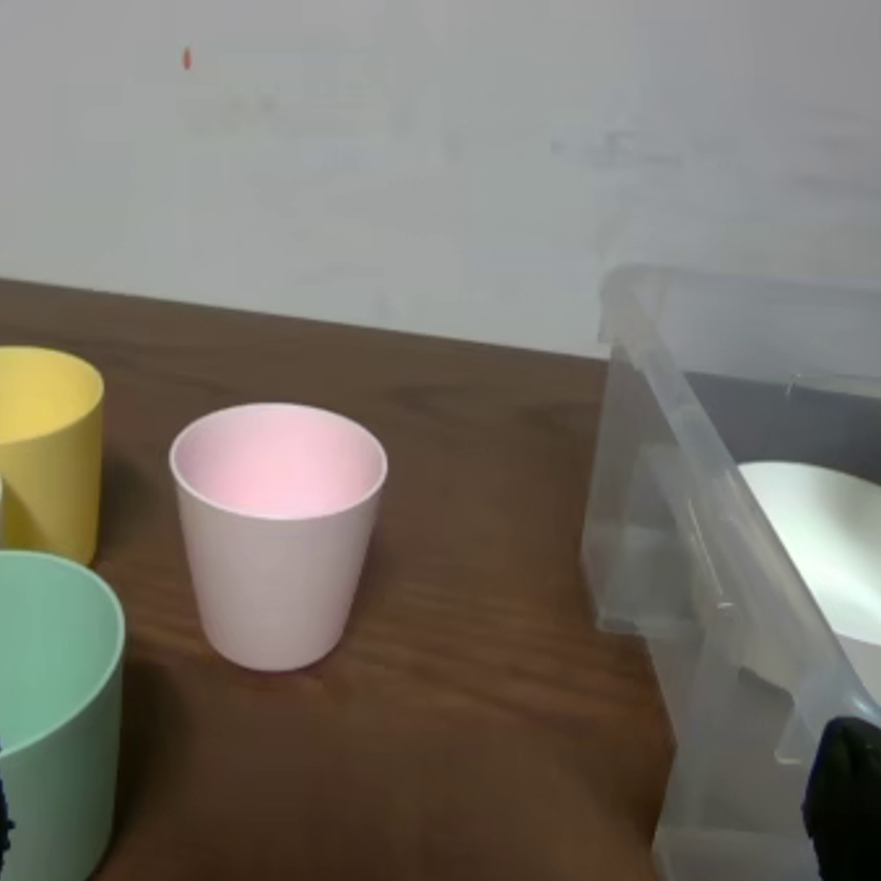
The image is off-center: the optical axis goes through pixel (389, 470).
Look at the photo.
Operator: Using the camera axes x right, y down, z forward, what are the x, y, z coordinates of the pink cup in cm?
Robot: (-4.6, -0.1, 34.2)
